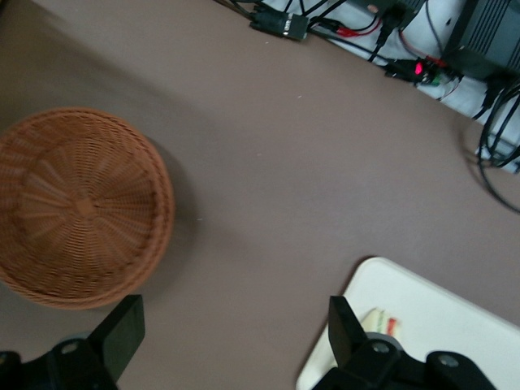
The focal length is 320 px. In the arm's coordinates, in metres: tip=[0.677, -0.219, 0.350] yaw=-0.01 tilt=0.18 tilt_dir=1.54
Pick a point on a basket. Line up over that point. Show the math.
Basket: pixel (78, 207)
Spot straight below the gripper: (252, 234)
Error right in the picture ≈ -0.271 m
Error up in the picture ≈ 0.046 m
Picture right, in the arm's axes = (cos(yaw), sin(yaw)) = (cos(-0.01), sin(-0.01)) = (1.000, -0.010)
Picture up, in the arm's axes = (-sin(yaw), cos(yaw)) = (0.010, 1.000)
Move = error right × picture right + error up × picture up = -0.271 × (1.000, -0.010) + 0.046 × (0.010, 1.000) = (-0.271, 0.049) m
New position = tip + move = (0.677, -0.219) + (-0.271, 0.049) = (0.406, -0.170) m
Length of the move = √((-0.271)² + 0.049²) = 0.275 m
Lined up before the move (within 0.02 m)? 0.275 ≥ 0.02, so no
